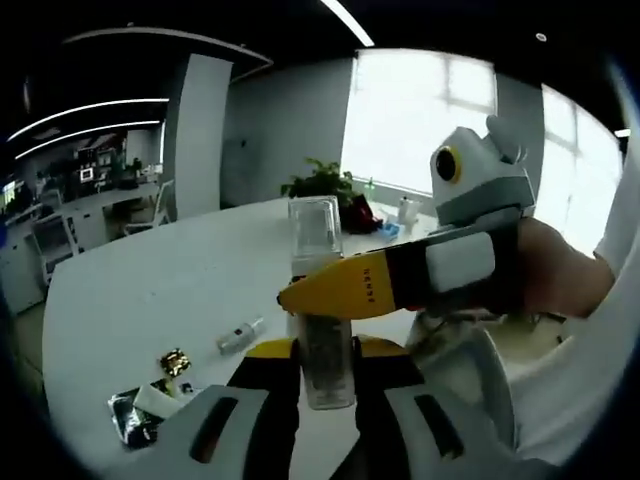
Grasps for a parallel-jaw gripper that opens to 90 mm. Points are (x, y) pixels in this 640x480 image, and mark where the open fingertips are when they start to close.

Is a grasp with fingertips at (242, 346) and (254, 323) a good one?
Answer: No

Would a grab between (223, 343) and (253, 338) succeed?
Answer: No

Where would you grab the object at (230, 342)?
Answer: [[238, 325], [259, 344]]

